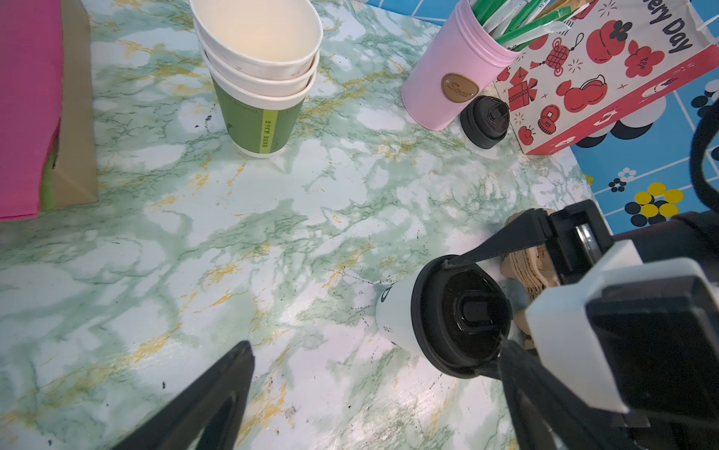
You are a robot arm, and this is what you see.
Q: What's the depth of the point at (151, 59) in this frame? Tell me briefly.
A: The point at (151, 59) is at a depth of 278 mm.
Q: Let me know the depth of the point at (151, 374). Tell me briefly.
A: The point at (151, 374) is at a depth of 200 mm.
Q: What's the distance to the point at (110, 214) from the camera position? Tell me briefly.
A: In this image, the depth of the point at (110, 214) is roughly 221 mm.
